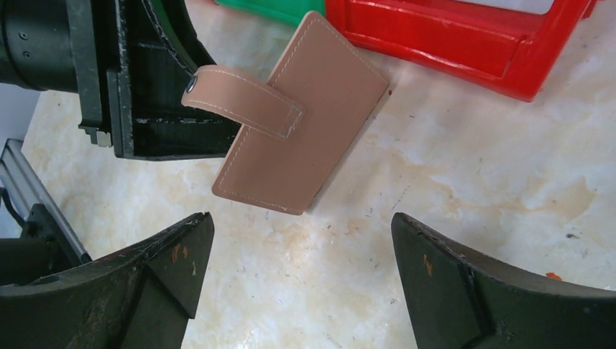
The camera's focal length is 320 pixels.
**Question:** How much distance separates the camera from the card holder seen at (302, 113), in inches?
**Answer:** 6.6 inches.

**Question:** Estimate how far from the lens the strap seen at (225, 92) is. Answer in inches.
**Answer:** 5.4 inches.

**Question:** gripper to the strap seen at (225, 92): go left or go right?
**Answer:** Left.

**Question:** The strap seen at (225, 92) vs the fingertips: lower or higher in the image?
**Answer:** Higher.

